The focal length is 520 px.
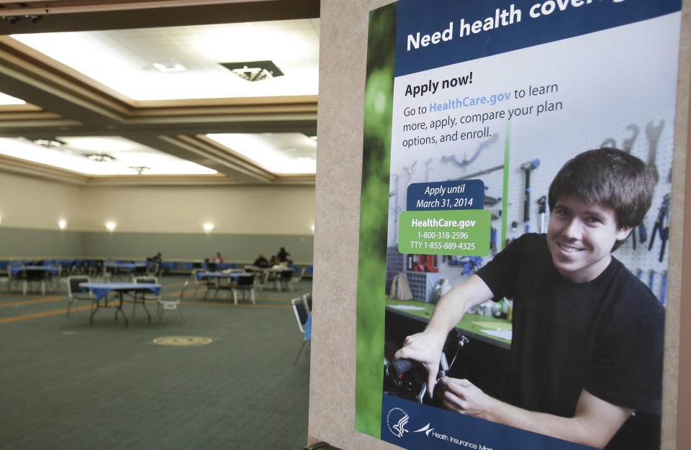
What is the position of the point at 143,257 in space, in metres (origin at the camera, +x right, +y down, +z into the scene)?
(-9.01, 1.46, 23.14)

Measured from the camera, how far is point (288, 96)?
10328 mm

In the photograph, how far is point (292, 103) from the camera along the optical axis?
33.8 ft

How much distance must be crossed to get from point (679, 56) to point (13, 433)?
472 cm

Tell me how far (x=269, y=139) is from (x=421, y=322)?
1340 centimetres

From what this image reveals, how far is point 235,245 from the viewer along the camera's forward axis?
22.4 meters

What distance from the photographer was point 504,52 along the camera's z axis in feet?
5.78

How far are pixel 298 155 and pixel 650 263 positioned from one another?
16059 mm

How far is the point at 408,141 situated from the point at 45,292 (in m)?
14.7

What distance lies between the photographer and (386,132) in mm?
2041

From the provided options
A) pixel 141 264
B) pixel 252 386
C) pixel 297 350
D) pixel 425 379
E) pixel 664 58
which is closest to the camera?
pixel 664 58

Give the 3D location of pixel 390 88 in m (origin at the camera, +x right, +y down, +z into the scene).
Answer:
(0.18, -0.54, 2.04)

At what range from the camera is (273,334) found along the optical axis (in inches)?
329

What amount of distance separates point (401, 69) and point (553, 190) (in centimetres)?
77

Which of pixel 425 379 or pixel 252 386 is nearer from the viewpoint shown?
pixel 425 379

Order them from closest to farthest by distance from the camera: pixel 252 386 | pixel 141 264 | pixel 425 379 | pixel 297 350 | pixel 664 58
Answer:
pixel 664 58, pixel 425 379, pixel 252 386, pixel 297 350, pixel 141 264

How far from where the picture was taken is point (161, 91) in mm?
10781

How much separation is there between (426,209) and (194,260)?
21926 mm

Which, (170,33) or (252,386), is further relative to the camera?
(170,33)

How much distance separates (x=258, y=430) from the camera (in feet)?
13.6

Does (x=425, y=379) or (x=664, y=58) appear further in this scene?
(x=425, y=379)

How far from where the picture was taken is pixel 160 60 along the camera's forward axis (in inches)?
358

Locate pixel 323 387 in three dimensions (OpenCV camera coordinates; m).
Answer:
(-0.09, 0.70, 2.24)
